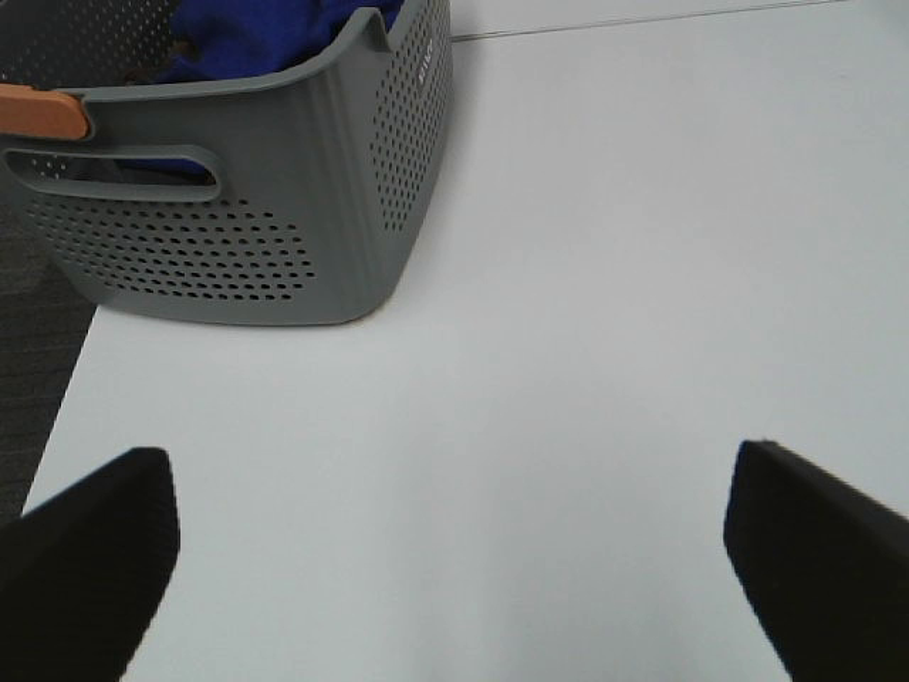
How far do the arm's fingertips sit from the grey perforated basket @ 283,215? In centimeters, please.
28.9cm

